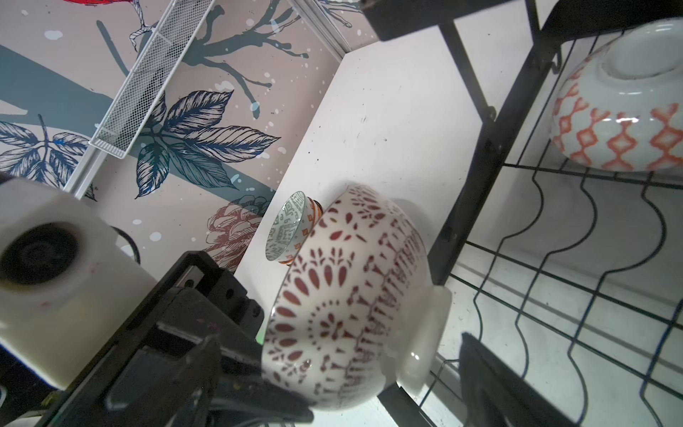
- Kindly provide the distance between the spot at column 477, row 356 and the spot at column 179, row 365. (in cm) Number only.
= 10
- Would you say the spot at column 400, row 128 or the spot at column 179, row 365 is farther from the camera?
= spot at column 400, row 128
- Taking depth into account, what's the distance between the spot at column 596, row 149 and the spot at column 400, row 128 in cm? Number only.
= 27
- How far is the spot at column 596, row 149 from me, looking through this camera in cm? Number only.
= 20
